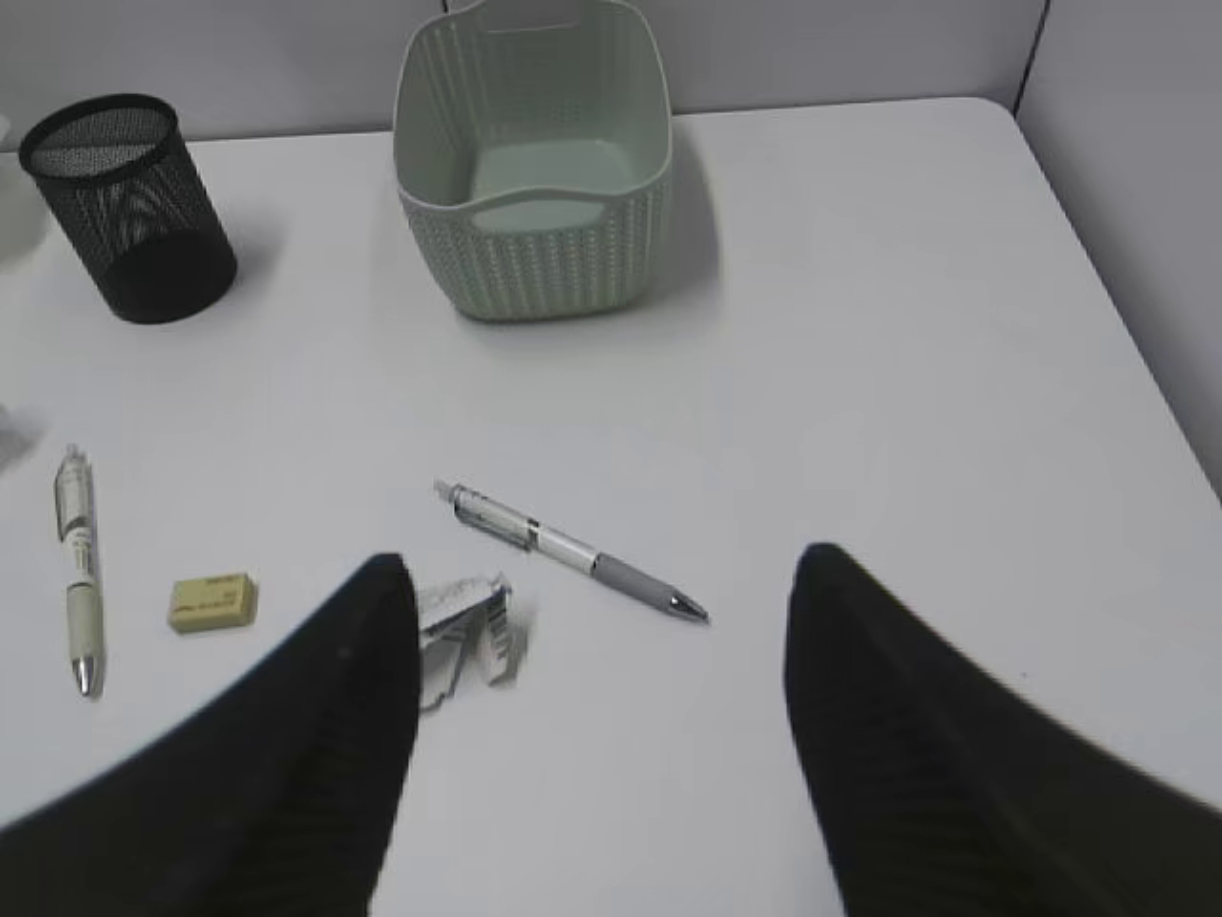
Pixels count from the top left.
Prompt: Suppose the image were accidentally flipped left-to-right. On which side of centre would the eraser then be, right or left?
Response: right

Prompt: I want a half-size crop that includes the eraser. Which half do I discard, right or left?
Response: right

